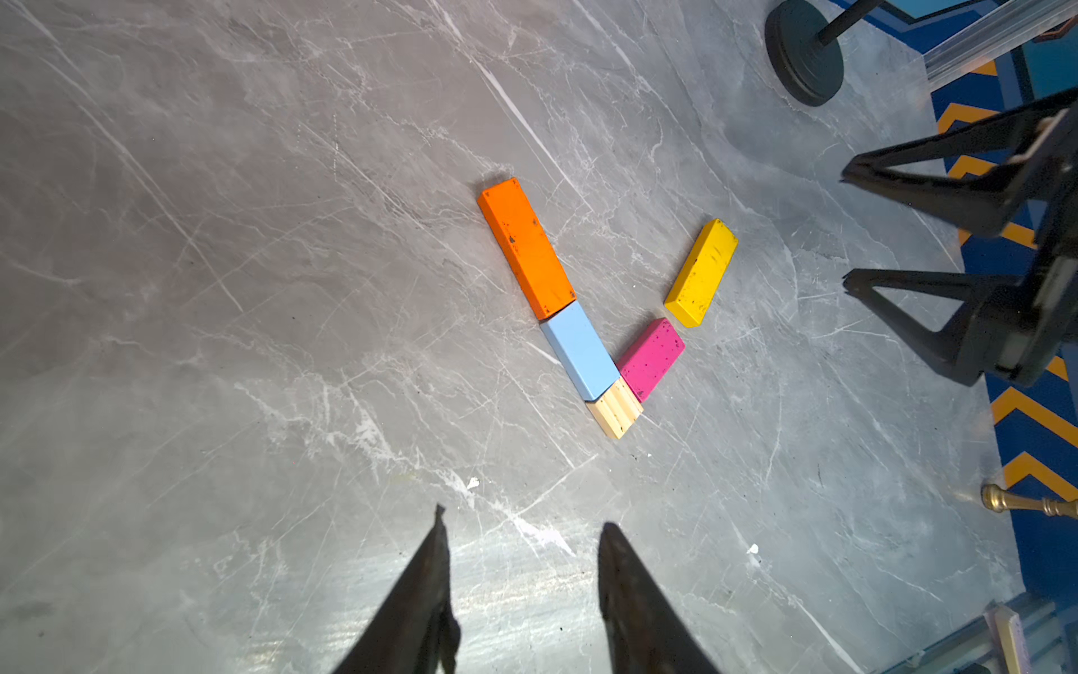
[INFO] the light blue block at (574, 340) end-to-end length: 6.0 cm
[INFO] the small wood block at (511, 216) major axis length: 8.8 cm
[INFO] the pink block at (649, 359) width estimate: 3.2 cm
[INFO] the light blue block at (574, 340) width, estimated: 3.1 cm
